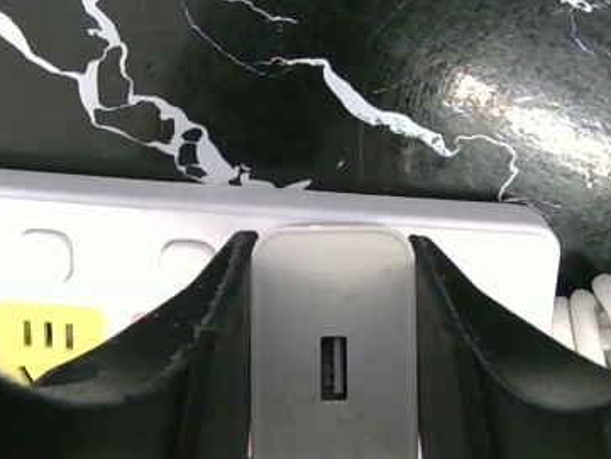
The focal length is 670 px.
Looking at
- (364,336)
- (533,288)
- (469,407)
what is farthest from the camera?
(533,288)

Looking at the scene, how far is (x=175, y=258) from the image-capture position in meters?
0.192

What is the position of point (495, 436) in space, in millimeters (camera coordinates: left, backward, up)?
(-19, -67, -21)

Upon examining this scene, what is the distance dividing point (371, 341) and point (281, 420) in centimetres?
2.2

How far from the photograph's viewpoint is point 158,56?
0.205m

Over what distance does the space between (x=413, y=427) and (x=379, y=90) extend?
0.107m

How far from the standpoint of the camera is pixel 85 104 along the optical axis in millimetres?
212

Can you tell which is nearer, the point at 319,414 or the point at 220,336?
the point at 220,336

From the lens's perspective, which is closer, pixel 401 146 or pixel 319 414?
pixel 319 414

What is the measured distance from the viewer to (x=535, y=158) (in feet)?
0.658

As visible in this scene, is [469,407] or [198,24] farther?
[198,24]

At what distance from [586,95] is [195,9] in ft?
0.401

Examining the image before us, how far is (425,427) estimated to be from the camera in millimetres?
121

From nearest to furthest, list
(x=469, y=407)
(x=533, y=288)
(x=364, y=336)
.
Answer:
1. (x=469, y=407)
2. (x=364, y=336)
3. (x=533, y=288)

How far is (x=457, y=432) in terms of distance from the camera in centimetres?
8.7

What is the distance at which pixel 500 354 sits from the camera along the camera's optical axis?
0.083 m

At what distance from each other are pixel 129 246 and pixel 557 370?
0.464ft

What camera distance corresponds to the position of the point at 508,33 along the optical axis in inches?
7.54

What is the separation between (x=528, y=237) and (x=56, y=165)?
14.9 cm

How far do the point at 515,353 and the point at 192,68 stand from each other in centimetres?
15.1

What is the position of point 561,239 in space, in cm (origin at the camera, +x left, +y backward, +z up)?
(-8.1, -20.6, -0.3)

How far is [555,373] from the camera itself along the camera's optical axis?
74 mm

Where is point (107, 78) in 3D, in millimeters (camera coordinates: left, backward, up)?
(62, -209, 48)
